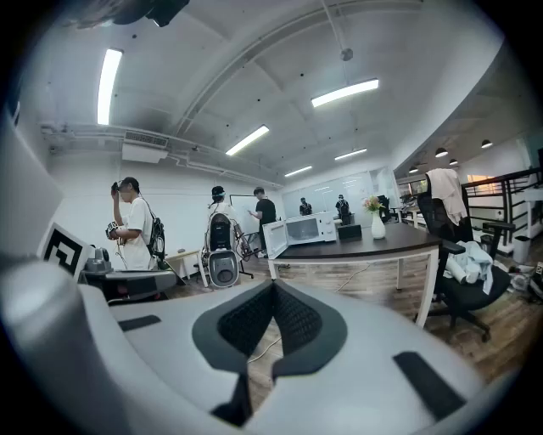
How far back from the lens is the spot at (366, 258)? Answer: 0.63 m.
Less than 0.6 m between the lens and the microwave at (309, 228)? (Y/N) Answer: N.
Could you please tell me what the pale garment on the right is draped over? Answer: The pale garment is draped over the back of the black office chair.
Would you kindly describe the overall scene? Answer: This is a wide fisheye view of a bright indoor workspace with white walls, a wood-look floor and long ceiling lights. Several people are standing in the background, and a dark-topped table with a microwave and a vase of flowers is right of centre. Pale grey and black parts of the gripper fill the foreground, and an office chair with clothing on it is at the right.
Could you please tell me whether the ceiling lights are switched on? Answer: Yes, they are on.
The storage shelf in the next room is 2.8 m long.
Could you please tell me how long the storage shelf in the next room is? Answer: 2.8 m
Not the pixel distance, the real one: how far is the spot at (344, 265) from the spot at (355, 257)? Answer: 1.88 m.
